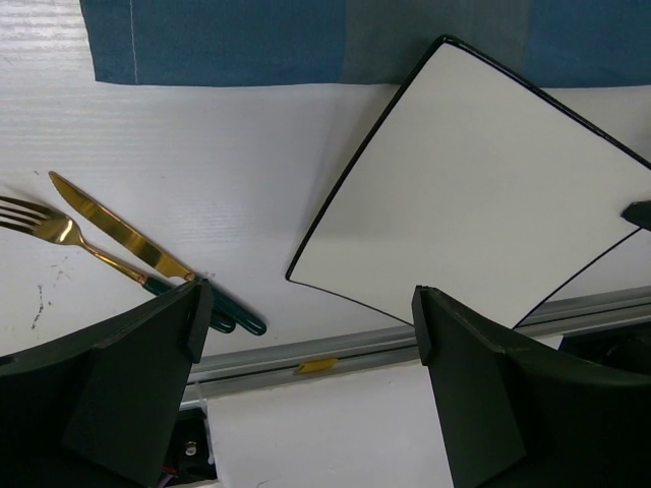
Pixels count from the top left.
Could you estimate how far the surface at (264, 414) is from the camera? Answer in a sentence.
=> The surface at (264, 414) lies at roughly 39.6cm from the camera.
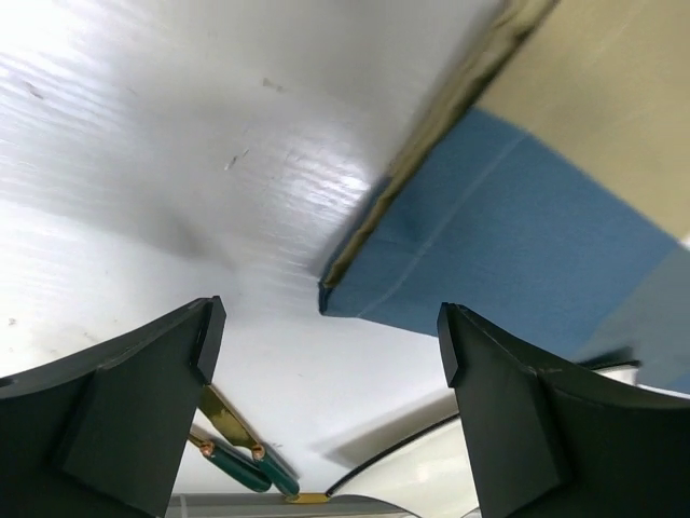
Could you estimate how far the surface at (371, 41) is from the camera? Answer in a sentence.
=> The surface at (371, 41) lies at roughly 11.2cm from the camera.
